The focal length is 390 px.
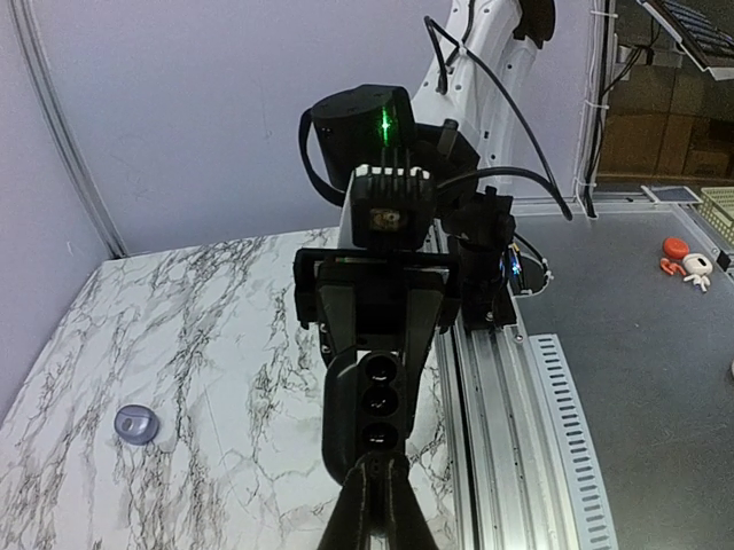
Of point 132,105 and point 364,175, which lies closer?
point 364,175

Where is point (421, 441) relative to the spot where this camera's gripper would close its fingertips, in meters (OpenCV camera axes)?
(0.047, 0.107, 0.273)

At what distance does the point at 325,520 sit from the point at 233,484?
0.351 ft

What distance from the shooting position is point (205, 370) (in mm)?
471

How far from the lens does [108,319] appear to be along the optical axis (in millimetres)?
576

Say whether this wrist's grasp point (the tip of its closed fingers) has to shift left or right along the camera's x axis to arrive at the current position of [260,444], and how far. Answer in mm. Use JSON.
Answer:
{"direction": "left", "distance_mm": 124}

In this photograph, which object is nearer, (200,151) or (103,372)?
(103,372)

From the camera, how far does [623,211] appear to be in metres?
0.628

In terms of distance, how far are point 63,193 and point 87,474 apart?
0.586 meters

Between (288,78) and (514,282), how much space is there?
0.476 m

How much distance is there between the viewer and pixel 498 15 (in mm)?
294

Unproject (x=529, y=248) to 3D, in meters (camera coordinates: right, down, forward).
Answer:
(0.241, -0.054, 0.569)

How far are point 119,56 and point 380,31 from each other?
47.2cm

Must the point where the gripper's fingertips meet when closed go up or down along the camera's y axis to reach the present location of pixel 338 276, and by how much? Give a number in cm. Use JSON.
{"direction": "up", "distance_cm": 5.6}

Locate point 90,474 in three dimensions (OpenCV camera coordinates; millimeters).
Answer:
(-357, 241, 354)

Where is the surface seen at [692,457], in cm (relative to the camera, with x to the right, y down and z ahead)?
(34.0, 18.7, 28.8)

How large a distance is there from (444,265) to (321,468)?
0.254m

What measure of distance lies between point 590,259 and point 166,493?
2.147 feet

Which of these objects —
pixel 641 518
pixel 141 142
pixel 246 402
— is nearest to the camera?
pixel 641 518

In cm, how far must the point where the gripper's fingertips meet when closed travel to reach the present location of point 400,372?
8.8

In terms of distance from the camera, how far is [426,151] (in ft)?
0.923

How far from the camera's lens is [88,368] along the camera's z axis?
1.610 feet

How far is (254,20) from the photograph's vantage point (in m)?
0.497

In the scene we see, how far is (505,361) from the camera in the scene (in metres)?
0.429

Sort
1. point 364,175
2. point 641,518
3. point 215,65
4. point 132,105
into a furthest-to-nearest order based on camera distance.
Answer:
point 132,105 > point 215,65 > point 641,518 > point 364,175

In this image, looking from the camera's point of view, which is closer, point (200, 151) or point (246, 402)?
point (246, 402)

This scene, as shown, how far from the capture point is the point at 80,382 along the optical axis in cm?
47.0
